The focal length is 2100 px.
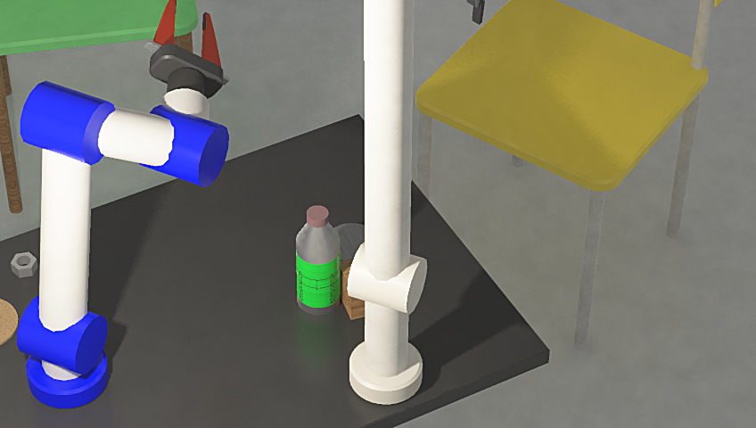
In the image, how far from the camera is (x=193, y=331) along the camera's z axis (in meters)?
2.912

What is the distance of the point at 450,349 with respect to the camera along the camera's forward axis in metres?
2.892

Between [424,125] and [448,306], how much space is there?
1.105 m

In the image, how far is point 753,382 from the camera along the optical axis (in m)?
4.088

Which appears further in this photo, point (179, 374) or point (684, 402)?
point (684, 402)

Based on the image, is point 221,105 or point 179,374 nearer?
point 179,374

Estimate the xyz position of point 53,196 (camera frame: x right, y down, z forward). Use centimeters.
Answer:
(-40.8, -2.2, 263.3)

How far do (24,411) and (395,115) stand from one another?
2.318 feet

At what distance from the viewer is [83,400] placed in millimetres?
2804

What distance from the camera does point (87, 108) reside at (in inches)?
101.07

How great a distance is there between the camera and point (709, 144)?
180.29 inches

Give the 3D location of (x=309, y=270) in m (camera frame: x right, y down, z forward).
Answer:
(-0.094, 0.078, 2.877)

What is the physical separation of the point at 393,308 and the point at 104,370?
1.360 ft

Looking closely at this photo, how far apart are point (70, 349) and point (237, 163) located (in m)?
0.528

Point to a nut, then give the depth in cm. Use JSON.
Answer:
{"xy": [22, 260], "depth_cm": 299.7}

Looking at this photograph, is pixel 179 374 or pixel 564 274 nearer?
pixel 179 374

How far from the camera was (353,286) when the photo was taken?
269.6cm

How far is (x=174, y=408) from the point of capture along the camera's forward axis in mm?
2812
